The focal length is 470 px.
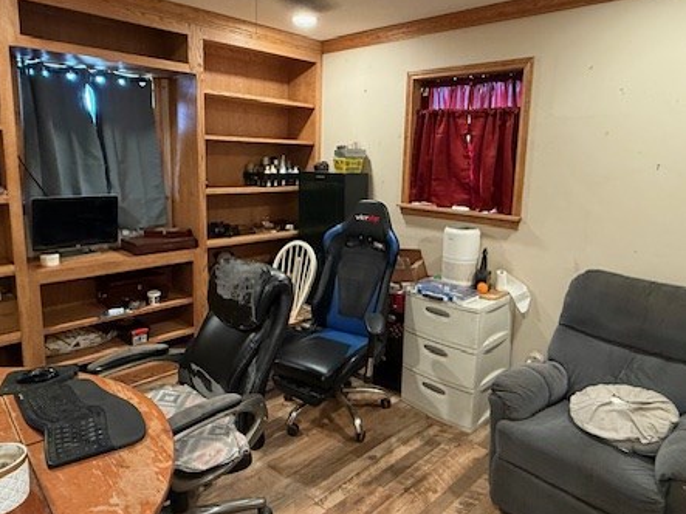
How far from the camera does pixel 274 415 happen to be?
119 inches

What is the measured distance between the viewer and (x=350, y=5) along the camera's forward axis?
2.95 meters

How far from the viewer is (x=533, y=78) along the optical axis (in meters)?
2.79

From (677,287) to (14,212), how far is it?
3505 mm

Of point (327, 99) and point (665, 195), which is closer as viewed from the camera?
point (665, 195)

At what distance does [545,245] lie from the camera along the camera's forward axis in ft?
9.52

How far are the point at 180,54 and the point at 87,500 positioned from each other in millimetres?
3004

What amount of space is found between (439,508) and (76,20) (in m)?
3.57

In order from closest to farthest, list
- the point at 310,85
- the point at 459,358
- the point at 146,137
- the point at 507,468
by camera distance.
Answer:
the point at 507,468, the point at 459,358, the point at 146,137, the point at 310,85

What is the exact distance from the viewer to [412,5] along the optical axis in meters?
2.93

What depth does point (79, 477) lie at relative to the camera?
1244 millimetres

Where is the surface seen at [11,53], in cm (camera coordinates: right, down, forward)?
(-180, -112, 258)

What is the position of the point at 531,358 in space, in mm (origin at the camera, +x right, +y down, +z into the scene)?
(1195, 632, 3001)

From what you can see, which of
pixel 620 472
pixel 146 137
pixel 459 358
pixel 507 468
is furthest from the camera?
pixel 146 137

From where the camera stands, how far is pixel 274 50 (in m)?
3.71

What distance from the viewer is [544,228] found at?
2891 mm

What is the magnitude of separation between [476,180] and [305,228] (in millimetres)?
1438

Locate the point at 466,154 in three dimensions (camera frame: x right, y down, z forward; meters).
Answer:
(0.86, -0.72, 3.22)

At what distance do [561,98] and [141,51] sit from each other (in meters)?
2.87

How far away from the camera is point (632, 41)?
7.88ft

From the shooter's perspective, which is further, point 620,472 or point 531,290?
point 531,290

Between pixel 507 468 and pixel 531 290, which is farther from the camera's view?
pixel 531 290

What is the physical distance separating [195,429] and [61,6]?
2.52 m
